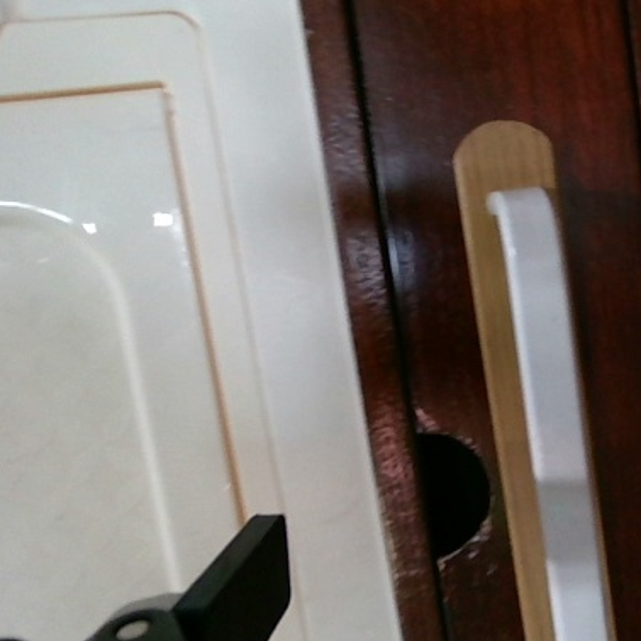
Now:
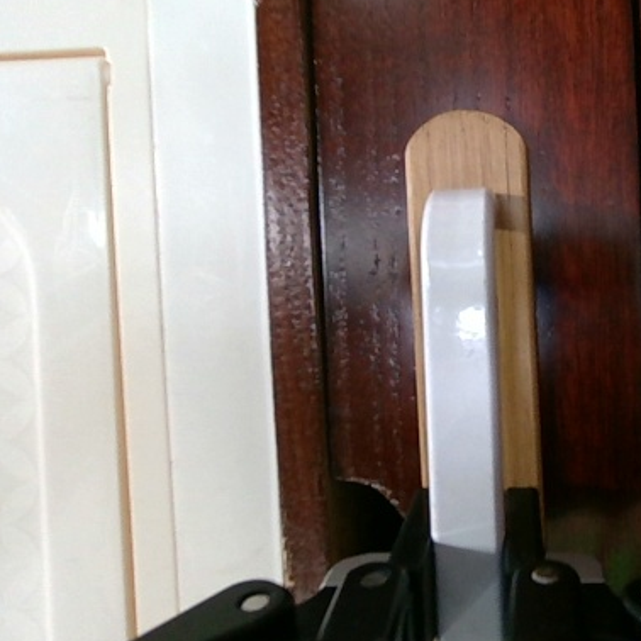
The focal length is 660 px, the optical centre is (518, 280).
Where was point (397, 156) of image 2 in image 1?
[447, 163]
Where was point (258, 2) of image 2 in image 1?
[308, 33]
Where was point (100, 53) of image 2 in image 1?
[160, 85]
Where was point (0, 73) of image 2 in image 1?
[62, 110]
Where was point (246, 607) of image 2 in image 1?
on the gripper
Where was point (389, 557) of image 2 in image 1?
on the gripper
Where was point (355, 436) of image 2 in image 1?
[429, 396]
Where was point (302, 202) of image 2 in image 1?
[367, 207]
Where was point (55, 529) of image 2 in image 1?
[168, 511]
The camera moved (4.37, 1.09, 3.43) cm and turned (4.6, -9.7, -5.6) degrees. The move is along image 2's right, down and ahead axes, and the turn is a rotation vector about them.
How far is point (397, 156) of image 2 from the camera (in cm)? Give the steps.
In image 1: (447, 163)
Lens distortion: small
Corrected for the turn = (447, 163) rotated by (-4.6, 9.7, 5.6) degrees = (568, 216)
Shift in x = 568 - 397 = 171 px
Pixels from centre = 568 - 518 = 50 px
Depth = (focal length * move right - pixels from centre * move ahead) / shift = (660 * 4.37 - 50 * 3.43) / 171 = (2884.2 - 171.5) / 171 = 2712.7 / 171 = 15.9 cm
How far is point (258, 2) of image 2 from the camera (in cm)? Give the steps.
In image 1: (308, 33)
Lens distortion: small
Corrected for the turn = (308, 33) rotated by (-4.6, 9.7, 5.6) degrees = (450, 86)
Shift in x = 450 - 258 = 192 px
Pixels from centre = 450 - 518 = -68 px
Depth = (focal length * move right - pixels from centre * move ahead) / shift = (660 * 4.37 - (-68) * 3.43) / 192 = (2884.2 - (-233.24)) / 192 = 3117.44 / 192 = 16.2 cm
